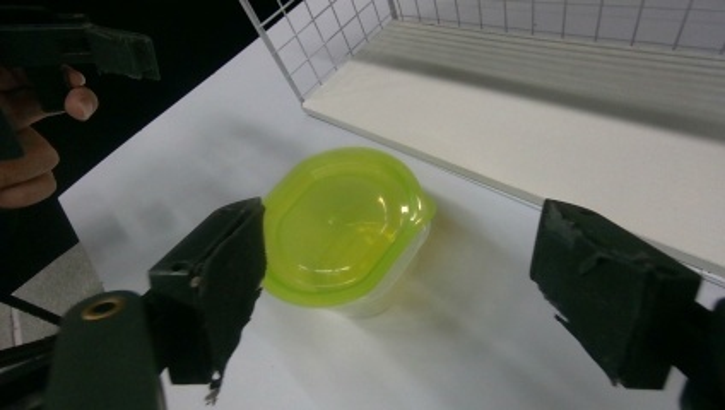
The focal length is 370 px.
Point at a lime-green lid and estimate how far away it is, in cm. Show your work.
Location: (351, 209)
Edge pixels: (276, 295), (391, 157)
Size in pixels = √((391 − 276)² + (295 − 157)²) = 180 px
Real size ≈ 10.0 cm
Depth = focal length × real size / size in pixels = 370 × 10.0 / 180 = 20.6 cm
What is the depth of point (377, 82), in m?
0.35
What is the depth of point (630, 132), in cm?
23.1
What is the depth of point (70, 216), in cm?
42.4
